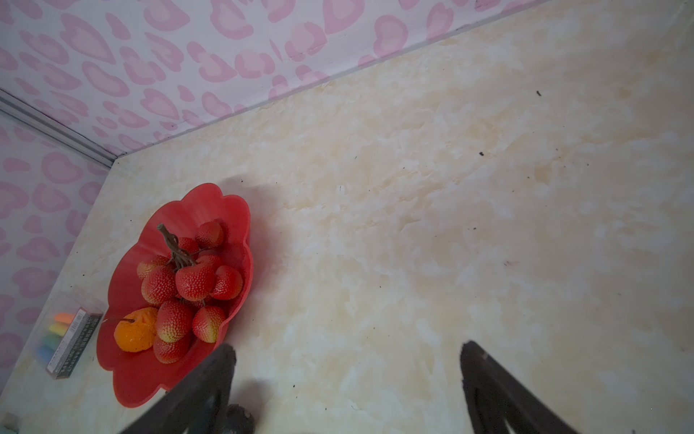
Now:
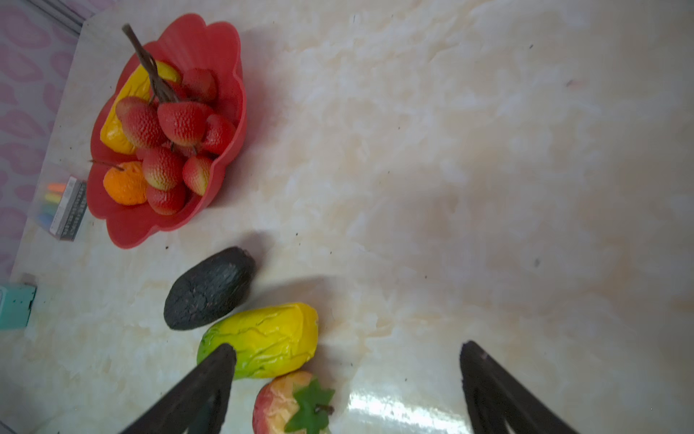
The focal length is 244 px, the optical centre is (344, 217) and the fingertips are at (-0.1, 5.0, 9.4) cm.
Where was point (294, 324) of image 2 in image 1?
out of view
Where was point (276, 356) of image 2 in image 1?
out of view
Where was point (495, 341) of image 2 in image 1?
out of view
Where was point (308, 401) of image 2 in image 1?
out of view
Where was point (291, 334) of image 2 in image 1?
out of view
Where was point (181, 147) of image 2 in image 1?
[192, 302]
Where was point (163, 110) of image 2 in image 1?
[179, 278]
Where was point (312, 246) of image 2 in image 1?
[308, 400]
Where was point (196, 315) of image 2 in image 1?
out of view
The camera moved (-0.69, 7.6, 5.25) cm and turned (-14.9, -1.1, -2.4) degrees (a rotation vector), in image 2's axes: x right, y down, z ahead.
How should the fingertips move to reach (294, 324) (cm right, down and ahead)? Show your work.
Match in image 1: out of view, so can't triangulate
Estimated depth ≈ 17.2 cm
Right of the camera ≈ -3.6 cm
Down from the camera ≈ 7.1 cm
From the fingertips = (right, down, depth) - fingertips = (-3.6, 7.1, 17.2) - (-0.1, 5.0, 9.4) = (-3.5, 2.1, 7.8) cm
Is that point where the fingertips would close? no
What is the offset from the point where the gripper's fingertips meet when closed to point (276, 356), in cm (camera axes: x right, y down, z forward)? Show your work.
Match in image 1: out of view, so can't triangulate
Estimated depth ≈ 17.0 cm
Right of the camera ≈ -4.8 cm
Down from the camera ≈ 9.1 cm
From the fingertips = (right, down, depth) - fingertips = (-4.8, 9.1, 17.0) - (-0.1, 5.0, 9.4) = (-4.7, 4.1, 7.6) cm
Is that point where the fingertips would close? no
